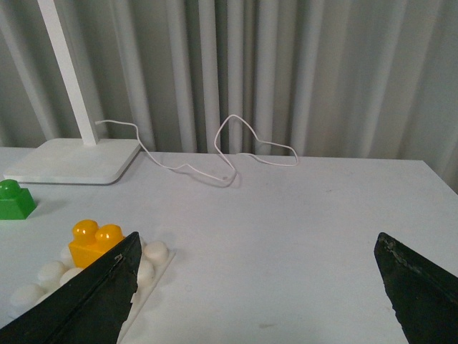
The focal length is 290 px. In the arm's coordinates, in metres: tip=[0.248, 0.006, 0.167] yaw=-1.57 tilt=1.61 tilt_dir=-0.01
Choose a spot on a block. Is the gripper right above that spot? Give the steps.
Block: at (18, 204)
Going straight down, the gripper lands: below the picture
Gap right in the picture ≈ -0.322 m
Gap up in the picture ≈ 0.269 m
Picture right, in the arm's axes = (cos(yaw), sin(yaw)) = (cos(-1.57), sin(-1.57)) = (0.001, -1.000)
Picture up, in the arm's axes = (-sin(yaw), cos(yaw)) = (1.000, 0.001)
Move = gap right × picture right + gap up × picture up = -0.322 × (0.001, -1.000) + 0.269 × (1.000, 0.001) = (0.269, 0.322) m
Target = tip + move = (0.248, 0.006) + (0.269, 0.322) = (0.517, 0.328) m
Length of the move = √(0.269² + 0.322²) = 0.420 m
Lined up (within 0.02 m)? 0.420 ≥ 0.02, so no
